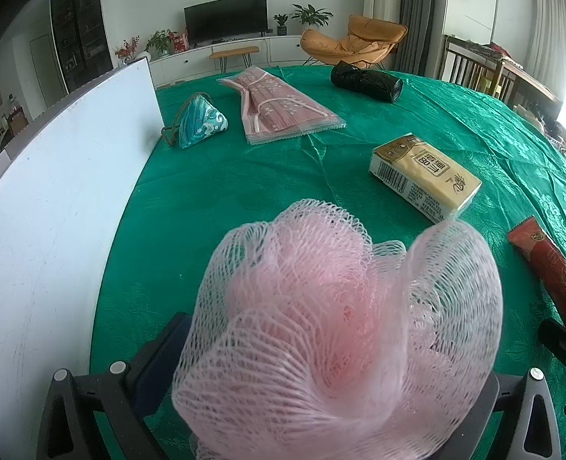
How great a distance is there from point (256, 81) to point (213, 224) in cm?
22.2

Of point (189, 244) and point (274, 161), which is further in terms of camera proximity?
point (274, 161)

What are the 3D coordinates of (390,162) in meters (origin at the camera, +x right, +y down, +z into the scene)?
(0.073, -0.047, 0.151)

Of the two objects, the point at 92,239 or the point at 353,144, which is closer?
the point at 92,239

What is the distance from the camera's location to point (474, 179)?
0.136m

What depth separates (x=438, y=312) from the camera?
76mm

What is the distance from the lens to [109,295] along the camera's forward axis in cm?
12.0

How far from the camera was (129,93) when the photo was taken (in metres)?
0.163

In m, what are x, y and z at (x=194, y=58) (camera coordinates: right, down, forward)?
(-0.958, -1.815, 1.973)

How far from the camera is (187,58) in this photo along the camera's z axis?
195.4 centimetres

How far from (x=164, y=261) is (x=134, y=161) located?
0.117m

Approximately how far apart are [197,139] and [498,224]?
27.8 centimetres

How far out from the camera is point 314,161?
0.187 meters

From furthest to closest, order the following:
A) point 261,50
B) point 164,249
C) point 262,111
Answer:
point 261,50 → point 262,111 → point 164,249

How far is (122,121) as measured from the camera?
160 millimetres

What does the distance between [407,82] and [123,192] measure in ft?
1.638

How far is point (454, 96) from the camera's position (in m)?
0.349

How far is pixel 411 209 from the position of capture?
150 millimetres

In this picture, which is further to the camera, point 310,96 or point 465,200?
point 310,96

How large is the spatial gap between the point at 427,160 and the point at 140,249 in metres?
0.208

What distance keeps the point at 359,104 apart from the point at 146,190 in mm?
261

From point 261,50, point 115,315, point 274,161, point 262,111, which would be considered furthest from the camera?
point 261,50

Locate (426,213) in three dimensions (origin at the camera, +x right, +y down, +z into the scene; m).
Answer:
(0.096, -0.013, 0.142)
